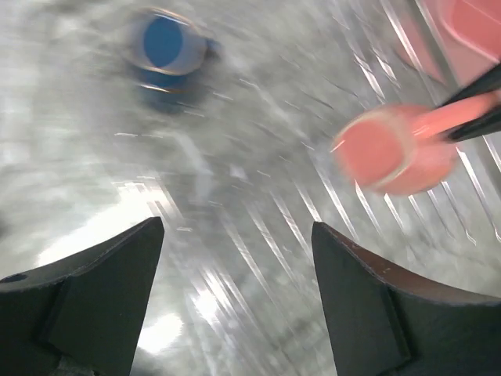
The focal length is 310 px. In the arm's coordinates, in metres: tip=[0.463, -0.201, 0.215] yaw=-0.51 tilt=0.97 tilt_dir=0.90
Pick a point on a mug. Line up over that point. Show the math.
Mug: pixel (395, 150)
Spot straight below the gripper: (203, 217)
Error right in the picture ≈ 0.088 m
Error up in the picture ≈ 0.041 m
Picture right, in the arm's axes = (cos(yaw), sin(yaw)) = (cos(-0.51), sin(-0.51)) = (0.873, -0.488)
Picture up, in the arm's axes = (-sin(yaw), cos(yaw)) = (0.488, 0.873)
Move = error right · picture right + error up · picture up = 0.088 · (0.873, -0.488) + 0.041 · (0.488, 0.873) = (0.097, -0.007) m
Goal = tip + move = (0.463, -0.201) + (0.097, -0.007) = (0.560, -0.208) m
Length of the move = √(0.097² + (-0.007)²) = 0.097 m
Already lined up (within 0.02 m)? 0.097 ≥ 0.02, so no
